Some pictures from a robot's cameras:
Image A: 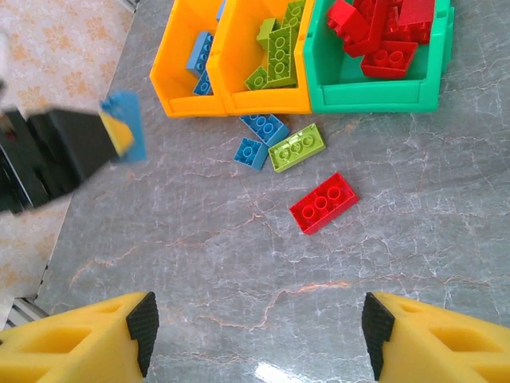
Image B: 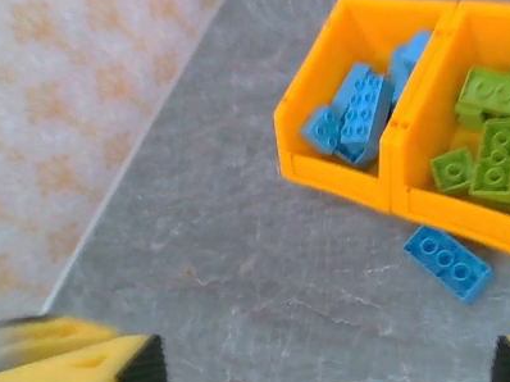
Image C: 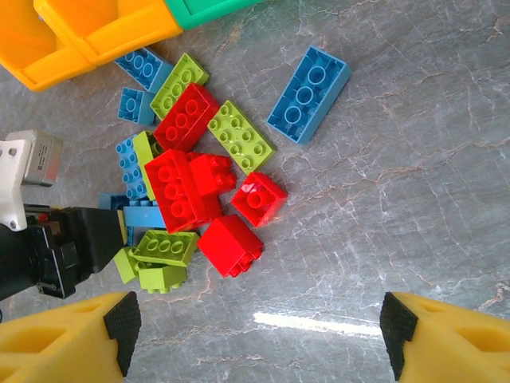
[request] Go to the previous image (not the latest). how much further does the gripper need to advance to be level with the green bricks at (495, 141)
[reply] 28.9 centimeters
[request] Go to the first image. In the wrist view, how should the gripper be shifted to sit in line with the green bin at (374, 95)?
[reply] right: 11.0 centimeters, then up: 2.3 centimeters
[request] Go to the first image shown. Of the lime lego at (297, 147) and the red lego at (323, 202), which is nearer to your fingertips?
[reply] the red lego
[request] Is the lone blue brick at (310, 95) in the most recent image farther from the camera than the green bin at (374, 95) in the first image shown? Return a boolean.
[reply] false
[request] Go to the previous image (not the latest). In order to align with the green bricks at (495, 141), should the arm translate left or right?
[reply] right
